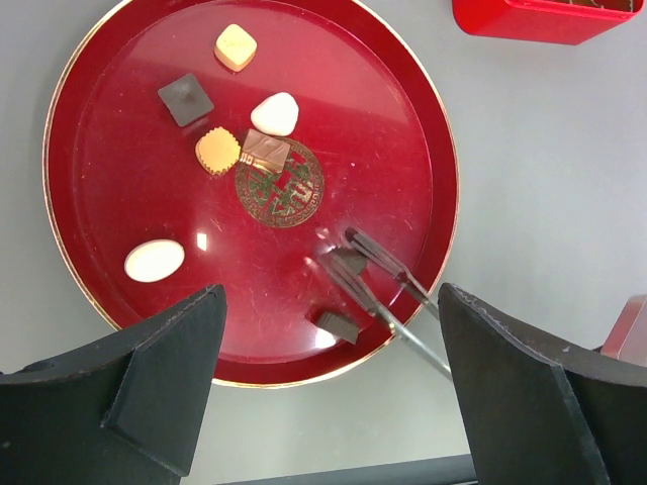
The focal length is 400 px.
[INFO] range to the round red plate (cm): 34.6
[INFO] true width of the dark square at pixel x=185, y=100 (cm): 2.6
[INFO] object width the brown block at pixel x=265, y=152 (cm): 3.3
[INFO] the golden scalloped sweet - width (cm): 3.0
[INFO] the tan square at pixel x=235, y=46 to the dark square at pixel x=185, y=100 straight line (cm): 5.6
